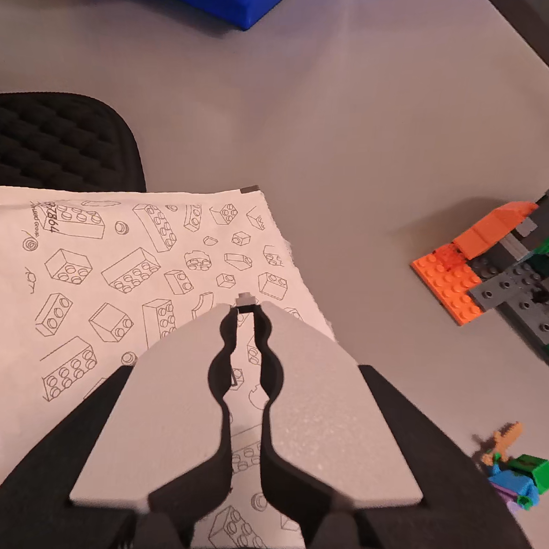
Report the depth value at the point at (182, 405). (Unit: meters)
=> It's roughly 0.077 meters from the lens.
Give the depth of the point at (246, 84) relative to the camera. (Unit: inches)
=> Close to 12.3 inches.
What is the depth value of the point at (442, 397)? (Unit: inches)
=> I'd say 7.4 inches.
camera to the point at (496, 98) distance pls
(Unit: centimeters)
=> Looks like 36.1 centimeters.
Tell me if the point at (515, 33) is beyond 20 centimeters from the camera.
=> Yes.
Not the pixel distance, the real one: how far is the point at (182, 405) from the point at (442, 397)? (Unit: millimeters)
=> Just about 162 millimeters.
